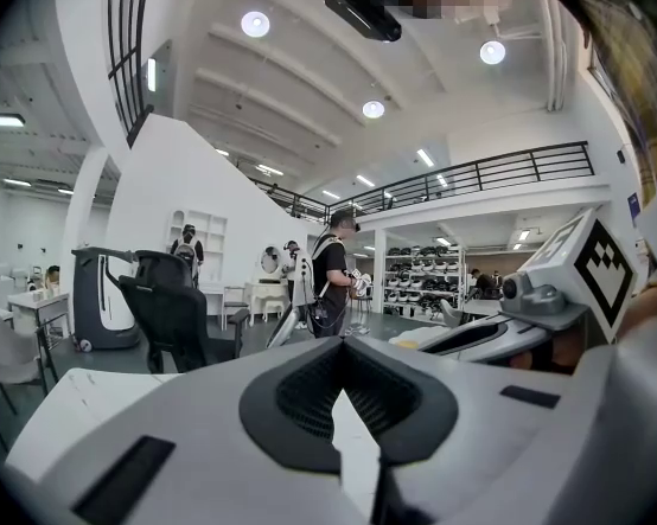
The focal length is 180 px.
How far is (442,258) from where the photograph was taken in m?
3.662

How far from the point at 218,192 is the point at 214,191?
0.088 m

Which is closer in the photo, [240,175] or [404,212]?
[240,175]

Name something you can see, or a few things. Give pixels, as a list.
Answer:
- standing person (332, 283)
- office chair (166, 319)

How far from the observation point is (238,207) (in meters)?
3.119

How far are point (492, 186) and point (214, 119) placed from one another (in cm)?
833.1

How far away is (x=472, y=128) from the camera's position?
9.906 ft

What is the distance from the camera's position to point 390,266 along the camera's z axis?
4641 mm

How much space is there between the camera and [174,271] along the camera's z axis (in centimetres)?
64.7

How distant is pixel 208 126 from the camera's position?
15.654 feet

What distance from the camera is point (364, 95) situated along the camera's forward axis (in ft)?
12.737

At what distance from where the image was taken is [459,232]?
14.772 feet

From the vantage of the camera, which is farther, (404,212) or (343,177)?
(343,177)

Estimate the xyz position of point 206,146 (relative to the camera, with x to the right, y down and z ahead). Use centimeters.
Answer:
(-232.5, -214.4, 264.6)

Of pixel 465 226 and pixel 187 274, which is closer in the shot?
pixel 187 274

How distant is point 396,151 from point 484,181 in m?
3.035

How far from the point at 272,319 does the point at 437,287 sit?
364.1 centimetres

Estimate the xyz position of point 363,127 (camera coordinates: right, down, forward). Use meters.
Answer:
(1.162, -4.674, 5.165)
